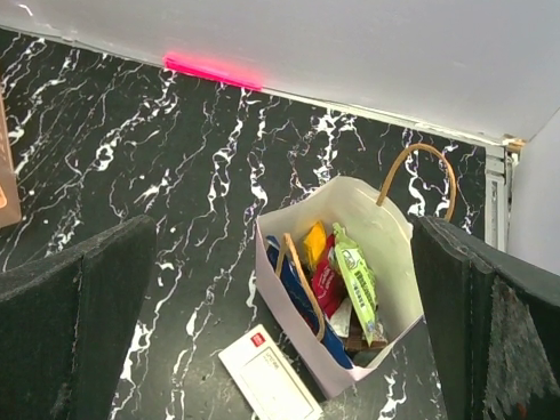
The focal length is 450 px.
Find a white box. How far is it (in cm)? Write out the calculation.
Location: (272, 384)
Edge pixels: (251, 404), (297, 372)
Apparent size = sqrt((297 - 251)^2 + (404 - 372)^2) = 56 px
Real size: about 5.5 cm
Depth = focal length * real size / apparent size = 450 * 5.5 / 56 = 44.2 cm
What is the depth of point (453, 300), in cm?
11.3
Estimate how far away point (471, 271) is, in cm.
10.2
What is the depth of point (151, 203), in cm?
58.3
